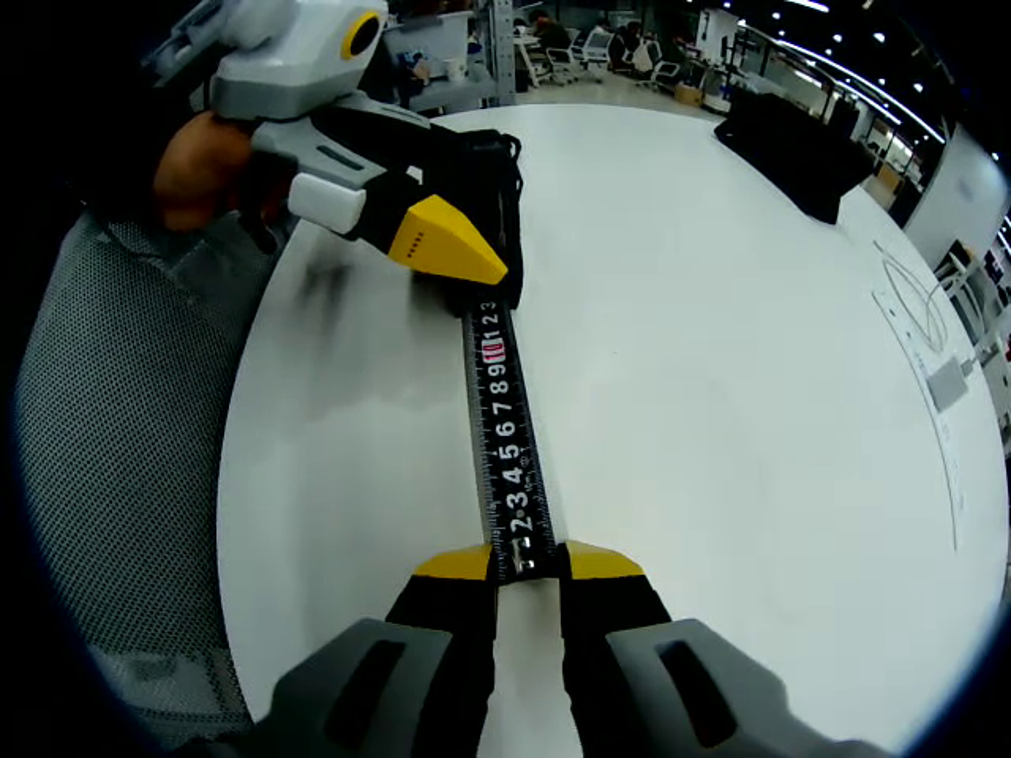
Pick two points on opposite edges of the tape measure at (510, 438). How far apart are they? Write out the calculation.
Real size ≈ 2.4 cm
Edges: (474, 445), (533, 435)
Apparent size = √((533 − 474)² + (445 − 435)²) = 60 px
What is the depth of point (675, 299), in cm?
18.2
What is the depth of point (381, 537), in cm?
12.7
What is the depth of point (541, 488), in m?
0.12
